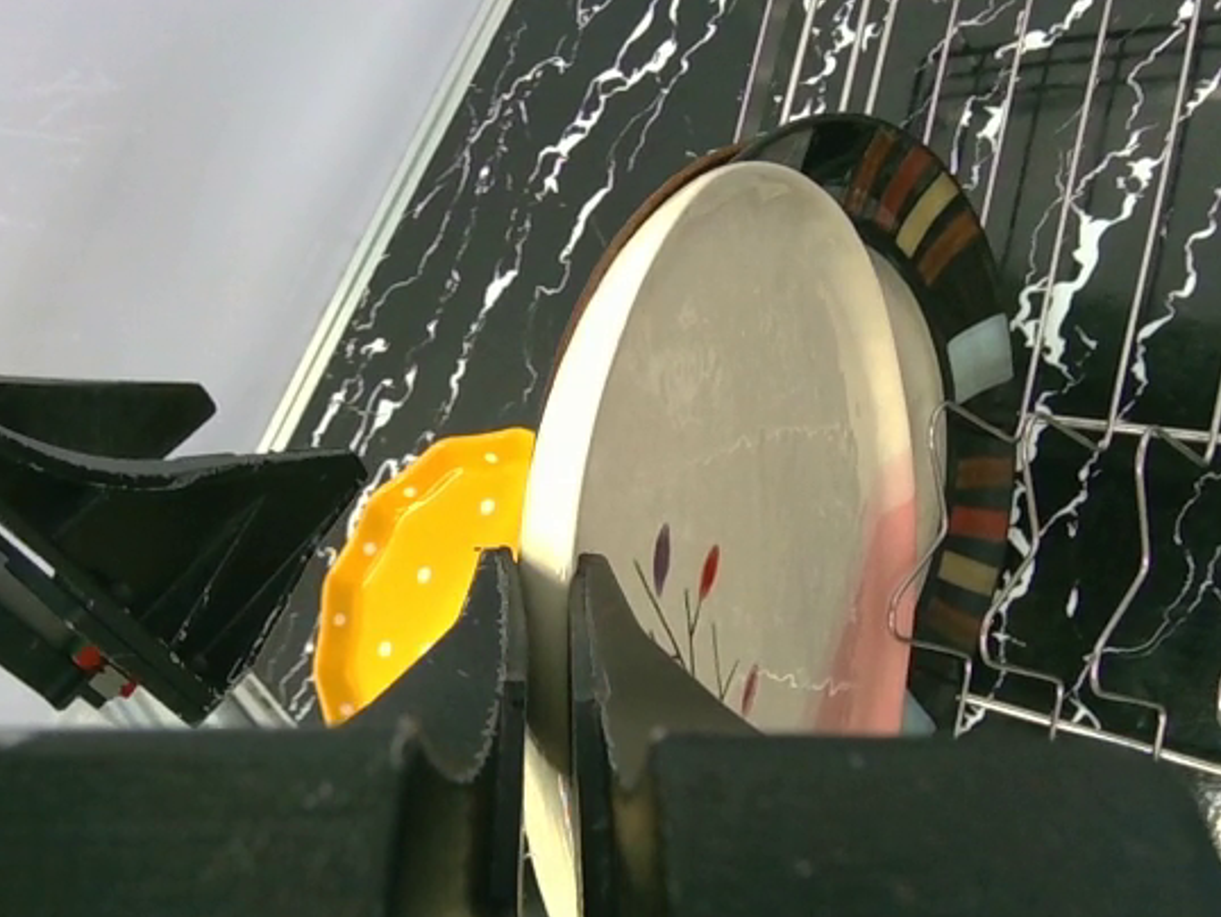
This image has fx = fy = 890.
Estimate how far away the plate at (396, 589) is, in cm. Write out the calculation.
Real size ~ 16.9 cm
Edge pixels: (314, 668), (527, 432)
Size in the image = sqrt((527 - 314)**2 + (668 - 432)**2) = 318 px
Depth = focal length * real size / size in the image = 890 * 16.9 / 318 = 47.3 cm
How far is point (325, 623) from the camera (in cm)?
47.3
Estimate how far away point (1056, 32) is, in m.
0.39
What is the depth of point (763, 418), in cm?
21.4
